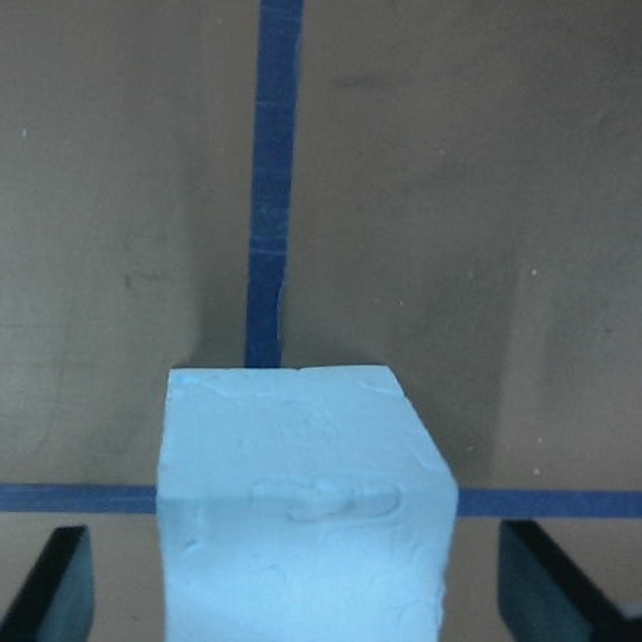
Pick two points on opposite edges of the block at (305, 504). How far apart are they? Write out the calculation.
True size ≈ 5.8 cm
Edges: (157, 504), (455, 504)
Size in the image = 455 - 157 = 298 px
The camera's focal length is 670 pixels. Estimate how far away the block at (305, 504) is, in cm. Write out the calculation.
Depth = focal length · true size / size in the image = 670 · 5.8 / 298 = 13.0 cm
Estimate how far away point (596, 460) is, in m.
0.198
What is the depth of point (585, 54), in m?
0.161
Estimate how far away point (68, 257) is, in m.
0.174
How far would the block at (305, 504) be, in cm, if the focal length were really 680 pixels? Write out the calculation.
Depth = focal length · true size / size in the image = 680 · 5.8 / 298 = 13.2 cm
